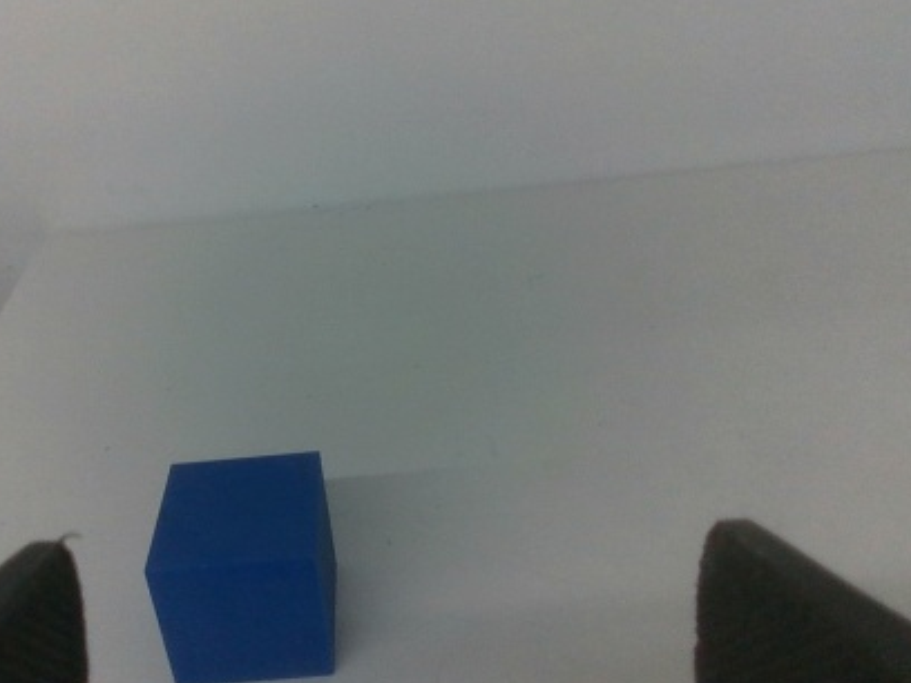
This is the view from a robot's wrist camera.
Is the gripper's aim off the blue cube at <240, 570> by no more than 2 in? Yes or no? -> no
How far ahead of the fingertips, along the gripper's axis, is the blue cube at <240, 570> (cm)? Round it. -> Approximately 15 cm.
